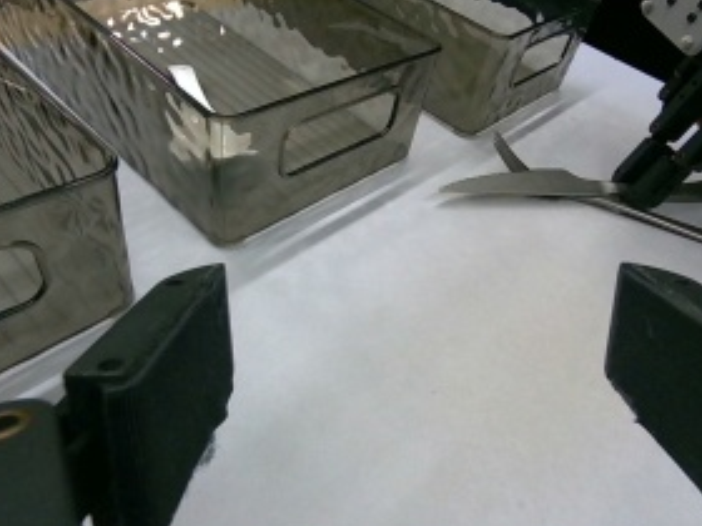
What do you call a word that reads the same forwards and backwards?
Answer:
It is called a palindrome.
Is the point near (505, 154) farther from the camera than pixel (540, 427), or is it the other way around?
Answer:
The point near (505, 154)
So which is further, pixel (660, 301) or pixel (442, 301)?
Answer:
Pixel (442, 301)
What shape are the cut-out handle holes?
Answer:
They are rectangles with rounded corners.
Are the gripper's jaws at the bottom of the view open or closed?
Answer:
The gripper is open, with a wide gap between its jaws.
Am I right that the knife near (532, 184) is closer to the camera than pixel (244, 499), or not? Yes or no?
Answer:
No
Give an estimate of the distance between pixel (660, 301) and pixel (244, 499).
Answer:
About 16.2 cm
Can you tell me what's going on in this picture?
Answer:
Dark gripper fingers reach over a white surface with three smoky see-through plastic bins on the left and crossed metal cutlery near another black mechanical part on the right.
